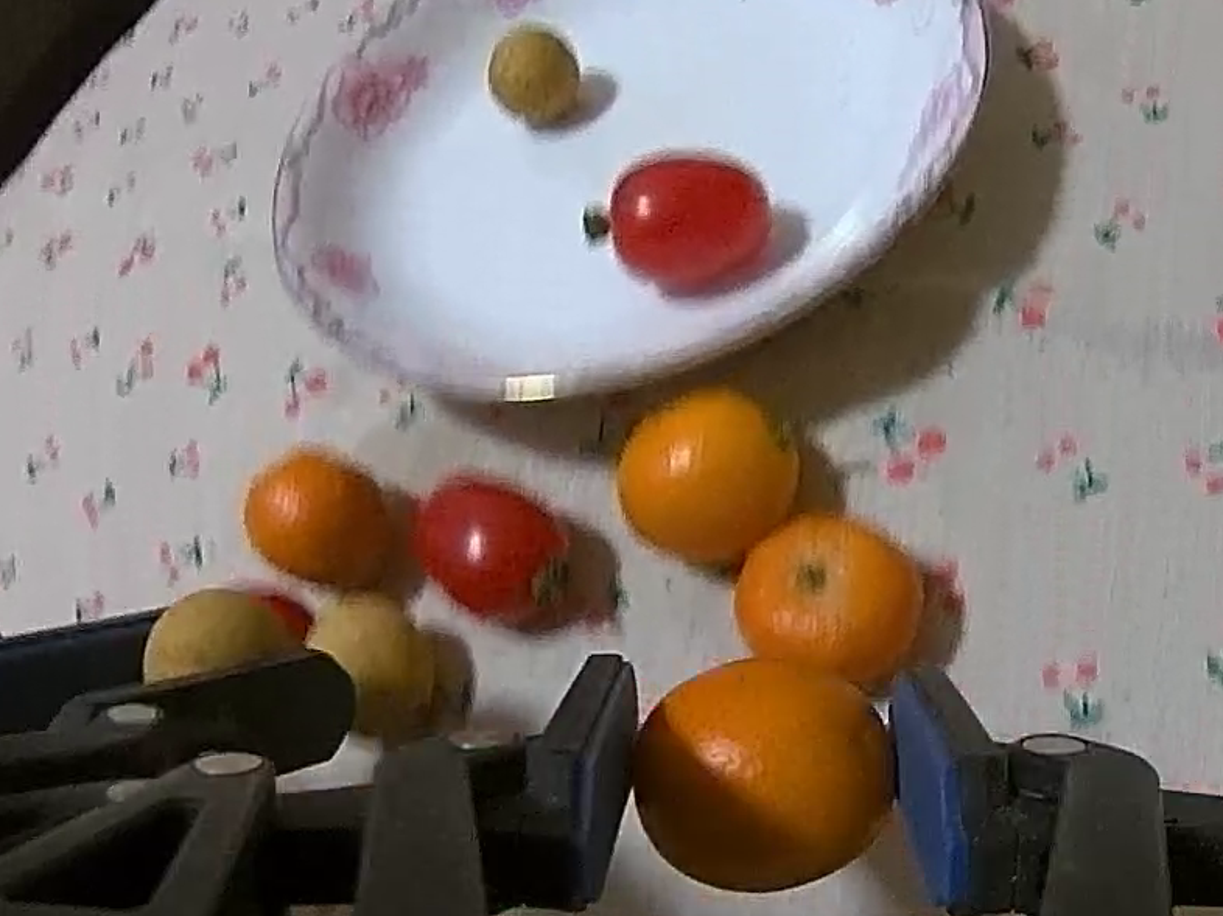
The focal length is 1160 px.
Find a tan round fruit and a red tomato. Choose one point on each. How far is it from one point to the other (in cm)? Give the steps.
Tan round fruit: pixel (361, 632), depth: about 22.3 cm
Red tomato: pixel (492, 548), depth: about 22.5 cm
Offset in the image plane: about 3.3 cm
Depth offset = 22.5 - 22.3 = 0.2 cm
Distance = sqrt(offset in the image plane^2 + depth offset^2) = sqrt(3.3^2 + 0.2^2) = 3.3 cm
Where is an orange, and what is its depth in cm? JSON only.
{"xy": [760, 765], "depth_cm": 12.7}
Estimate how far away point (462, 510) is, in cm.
23.0
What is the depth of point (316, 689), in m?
0.172
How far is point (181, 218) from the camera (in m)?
0.342
